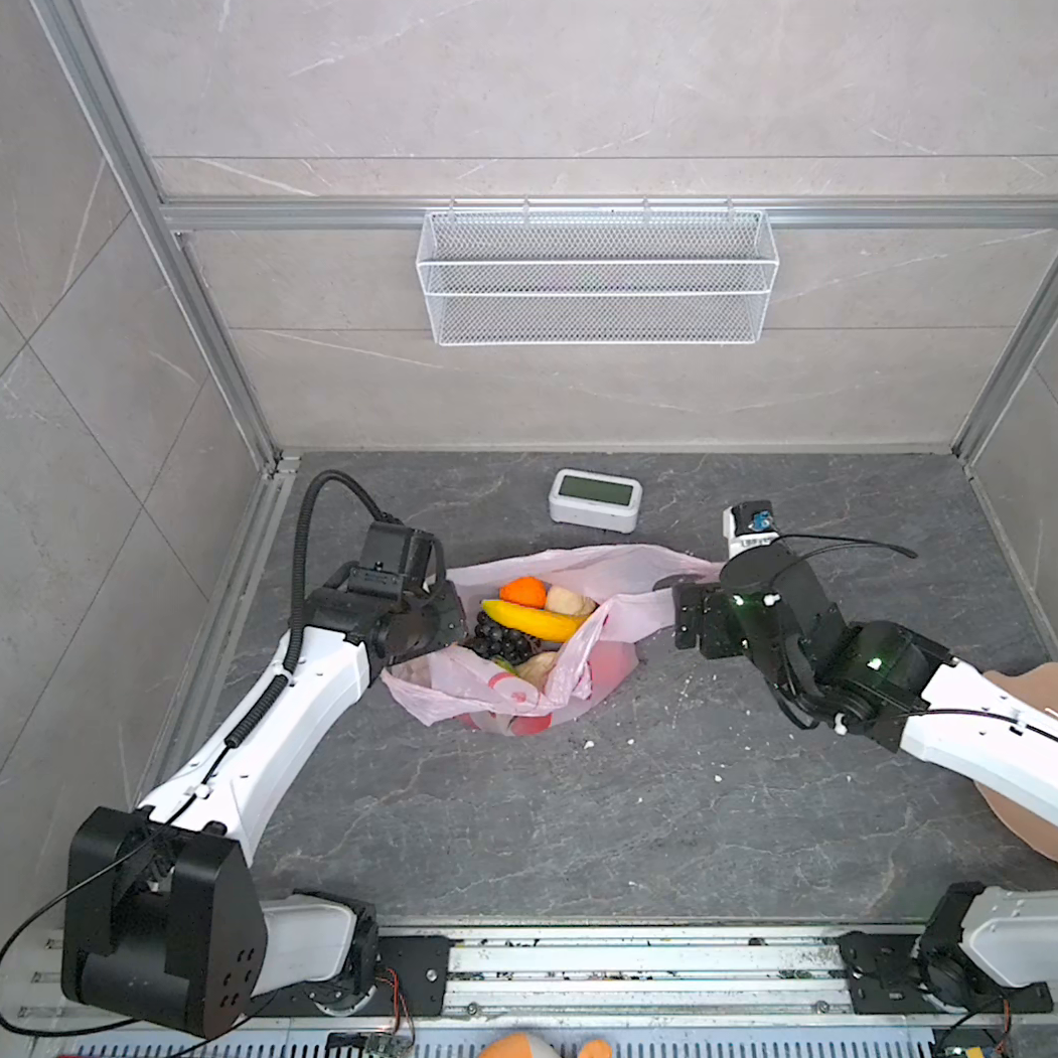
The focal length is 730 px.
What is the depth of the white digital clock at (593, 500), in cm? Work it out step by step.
Endpoints: (548, 493), (638, 508)
Actual span ≈ 13.9 cm
Span in pixels = √((638 - 548)² + (508 - 493)²) = 91 px
Distance from the camera = focal length × actual span / span in pixels = 730 × 13.9 / 91 = 111.5 cm
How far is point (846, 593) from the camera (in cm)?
105.7
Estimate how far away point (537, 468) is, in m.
1.214
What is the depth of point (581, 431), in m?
1.251
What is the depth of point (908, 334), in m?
1.102
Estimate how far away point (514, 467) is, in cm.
121.8
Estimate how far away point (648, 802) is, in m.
0.865
